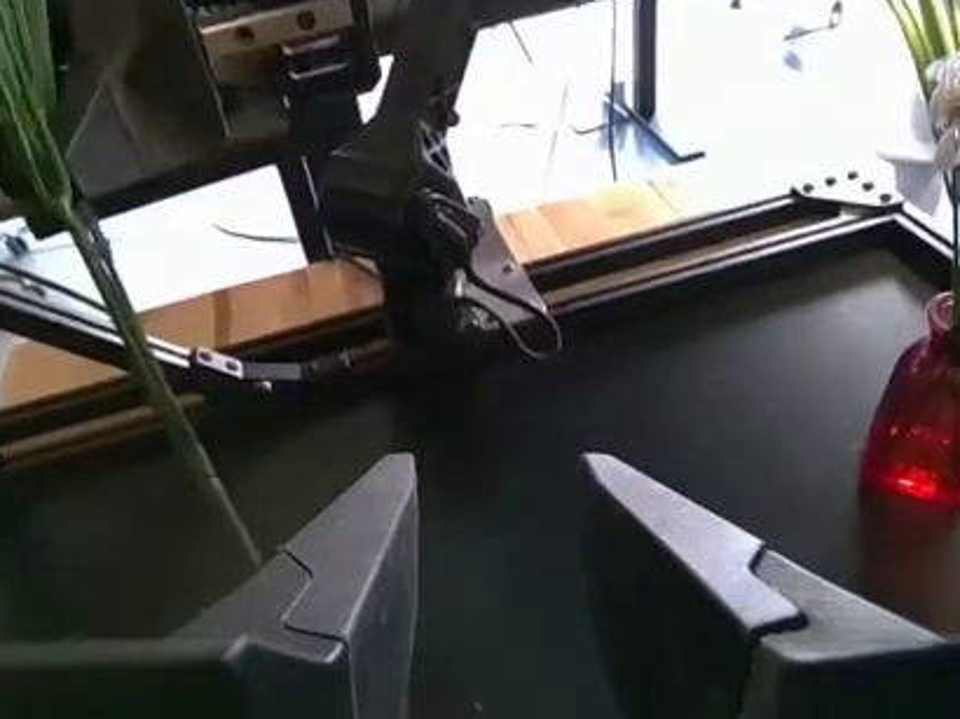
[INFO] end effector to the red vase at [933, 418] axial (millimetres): 262
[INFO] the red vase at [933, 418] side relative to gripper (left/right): right
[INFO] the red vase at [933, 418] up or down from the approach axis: down
